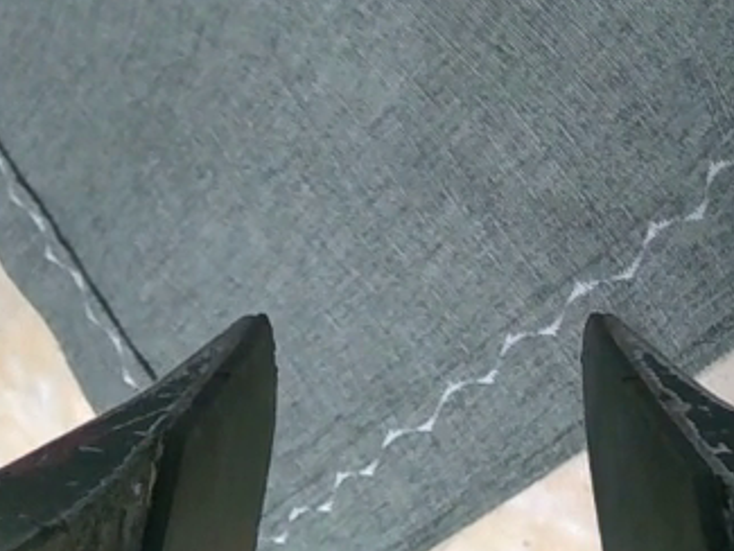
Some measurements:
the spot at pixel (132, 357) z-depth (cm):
29.8
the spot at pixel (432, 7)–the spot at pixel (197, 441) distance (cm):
13.7
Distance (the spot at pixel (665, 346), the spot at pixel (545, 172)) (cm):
4.5
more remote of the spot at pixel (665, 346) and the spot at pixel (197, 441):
spot at pixel (665, 346)
